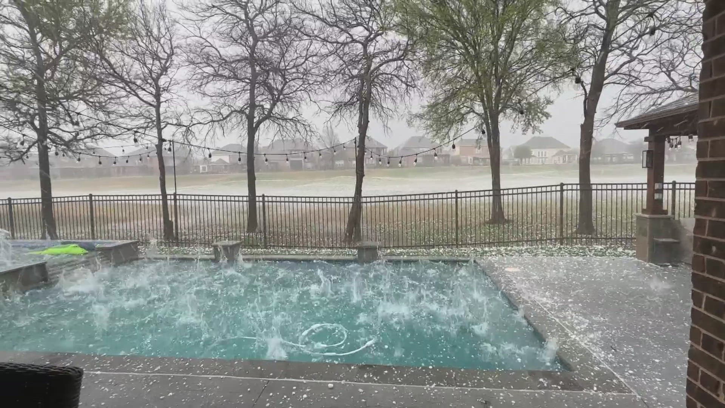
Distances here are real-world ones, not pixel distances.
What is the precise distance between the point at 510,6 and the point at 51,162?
17437 millimetres

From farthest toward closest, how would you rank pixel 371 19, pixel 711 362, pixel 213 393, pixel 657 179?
pixel 371 19 > pixel 657 179 > pixel 213 393 > pixel 711 362

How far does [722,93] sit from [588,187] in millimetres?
11149

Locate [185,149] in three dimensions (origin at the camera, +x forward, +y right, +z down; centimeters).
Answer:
(1493, -708, -220)

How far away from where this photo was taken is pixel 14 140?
43.8ft

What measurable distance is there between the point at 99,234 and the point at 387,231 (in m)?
11.1

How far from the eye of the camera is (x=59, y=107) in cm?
1252

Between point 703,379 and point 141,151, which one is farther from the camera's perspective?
point 141,151

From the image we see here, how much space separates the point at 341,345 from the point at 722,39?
14.6 ft

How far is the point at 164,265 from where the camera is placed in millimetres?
9438

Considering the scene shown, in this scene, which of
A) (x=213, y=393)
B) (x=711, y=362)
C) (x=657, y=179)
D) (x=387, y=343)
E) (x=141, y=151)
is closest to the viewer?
(x=711, y=362)

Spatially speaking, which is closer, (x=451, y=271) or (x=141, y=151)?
(x=451, y=271)

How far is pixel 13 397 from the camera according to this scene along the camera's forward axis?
1312mm

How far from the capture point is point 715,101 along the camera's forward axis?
154 cm

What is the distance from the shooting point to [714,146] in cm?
154

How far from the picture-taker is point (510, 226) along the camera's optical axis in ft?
46.3

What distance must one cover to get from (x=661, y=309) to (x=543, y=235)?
7.65 m

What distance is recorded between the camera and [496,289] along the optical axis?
6.75 meters

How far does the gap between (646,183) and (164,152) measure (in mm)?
18374

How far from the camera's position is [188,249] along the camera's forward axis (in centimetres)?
1153

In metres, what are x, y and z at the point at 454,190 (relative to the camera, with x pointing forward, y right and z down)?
(11.21, 2.77, -0.39)

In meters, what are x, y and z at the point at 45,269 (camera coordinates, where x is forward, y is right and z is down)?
(7.77, -6.59, 1.36)

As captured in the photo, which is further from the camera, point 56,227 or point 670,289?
point 56,227
